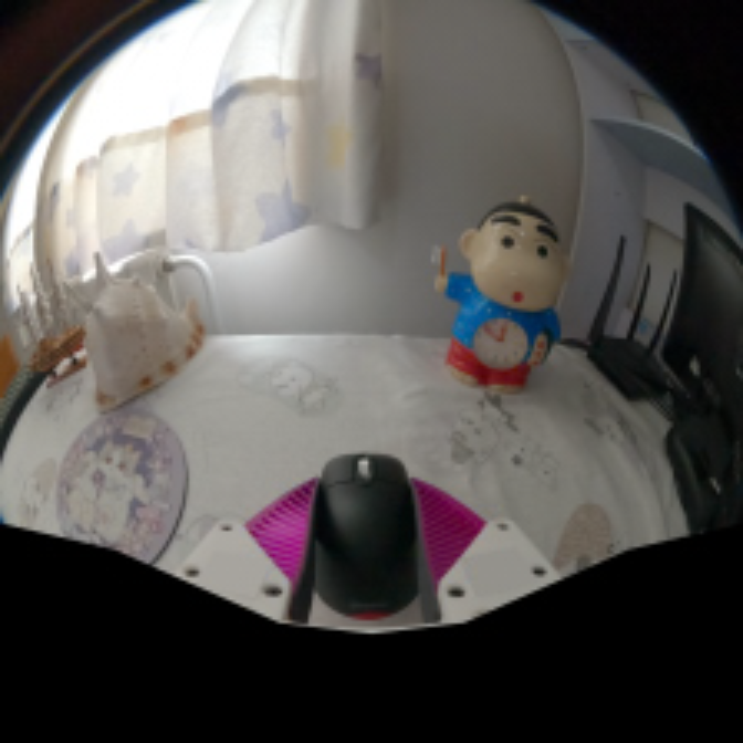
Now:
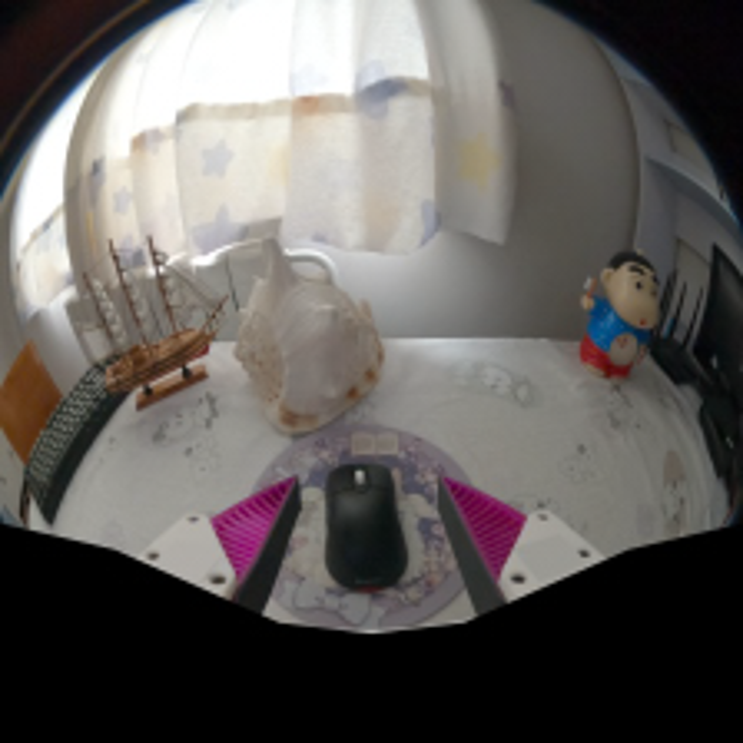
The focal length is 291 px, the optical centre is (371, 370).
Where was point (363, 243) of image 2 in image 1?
[219, 245]
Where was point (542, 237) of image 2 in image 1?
[437, 222]
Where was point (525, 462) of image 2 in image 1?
[259, 478]
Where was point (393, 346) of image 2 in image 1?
[214, 342]
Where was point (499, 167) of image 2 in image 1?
[352, 144]
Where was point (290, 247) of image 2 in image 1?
[173, 253]
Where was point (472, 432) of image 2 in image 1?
[220, 432]
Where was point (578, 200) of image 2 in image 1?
[487, 175]
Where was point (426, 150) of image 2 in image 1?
[263, 144]
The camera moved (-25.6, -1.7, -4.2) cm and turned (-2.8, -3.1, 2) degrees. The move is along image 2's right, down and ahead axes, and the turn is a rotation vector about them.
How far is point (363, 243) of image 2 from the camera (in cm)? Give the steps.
Same point in image 1: (219, 245)
Lens distortion: too large to triangulate
Depth ≈ 49.8 cm
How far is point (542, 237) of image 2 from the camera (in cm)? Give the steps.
Same point in image 1: (437, 222)
Lens distortion: too large to triangulate
Depth ≈ 55.3 cm
